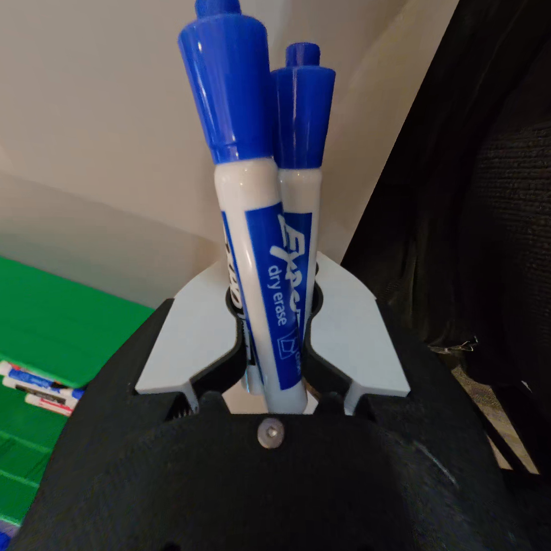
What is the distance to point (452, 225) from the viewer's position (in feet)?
0.658

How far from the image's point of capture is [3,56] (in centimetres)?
17.3

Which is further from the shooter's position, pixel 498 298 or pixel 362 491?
pixel 498 298

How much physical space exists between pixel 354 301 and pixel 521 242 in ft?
0.462

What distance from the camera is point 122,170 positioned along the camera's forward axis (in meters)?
0.190

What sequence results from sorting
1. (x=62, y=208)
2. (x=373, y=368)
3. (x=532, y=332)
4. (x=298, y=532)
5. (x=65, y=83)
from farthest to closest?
(x=62, y=208) → (x=65, y=83) → (x=532, y=332) → (x=373, y=368) → (x=298, y=532)

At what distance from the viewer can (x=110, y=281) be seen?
0.755 ft

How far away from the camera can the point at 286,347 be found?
0.259 feet

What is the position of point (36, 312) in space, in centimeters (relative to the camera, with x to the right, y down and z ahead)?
(-18.2, 2.8, 17.6)

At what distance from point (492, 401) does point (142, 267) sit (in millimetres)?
1460

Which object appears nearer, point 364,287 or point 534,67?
point 364,287

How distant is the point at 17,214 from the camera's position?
0.718ft

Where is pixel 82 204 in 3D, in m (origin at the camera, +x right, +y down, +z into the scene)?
(-0.172, -0.063, 0.206)

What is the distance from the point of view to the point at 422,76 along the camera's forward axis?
14.4 cm

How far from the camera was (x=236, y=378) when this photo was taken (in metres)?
0.078

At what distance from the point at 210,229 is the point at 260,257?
5.81 inches

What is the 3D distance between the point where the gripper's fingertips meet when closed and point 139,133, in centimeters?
14.8

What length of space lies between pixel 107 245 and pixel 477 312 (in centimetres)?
34.3

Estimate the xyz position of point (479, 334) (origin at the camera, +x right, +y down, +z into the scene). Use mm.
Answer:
(195, 56, 221)

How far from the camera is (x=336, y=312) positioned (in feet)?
0.288

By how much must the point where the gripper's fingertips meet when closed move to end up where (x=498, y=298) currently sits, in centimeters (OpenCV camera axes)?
(17.2, 2.6, 3.3)

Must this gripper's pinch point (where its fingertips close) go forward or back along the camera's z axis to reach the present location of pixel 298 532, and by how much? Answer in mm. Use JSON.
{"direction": "back", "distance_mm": 107}

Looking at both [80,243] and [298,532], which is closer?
[298,532]

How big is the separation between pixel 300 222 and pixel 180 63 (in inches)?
6.71

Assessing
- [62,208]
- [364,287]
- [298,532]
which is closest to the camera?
[298,532]

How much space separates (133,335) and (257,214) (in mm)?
59

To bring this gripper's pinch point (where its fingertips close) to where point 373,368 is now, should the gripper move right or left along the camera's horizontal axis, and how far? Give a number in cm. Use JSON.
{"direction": "right", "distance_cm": 3.0}
